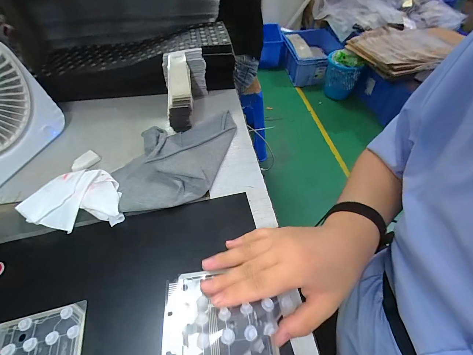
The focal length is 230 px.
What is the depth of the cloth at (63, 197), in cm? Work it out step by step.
Edge pixels: (15, 209), (121, 193)
True span ≈ 14.3 cm
Apparent span = √((121 − 15)² + (209 − 193)²) = 107 px
Distance from the camera = focal length × true span ÷ apparent span = 230 × 14.3 ÷ 107 = 30.7 cm
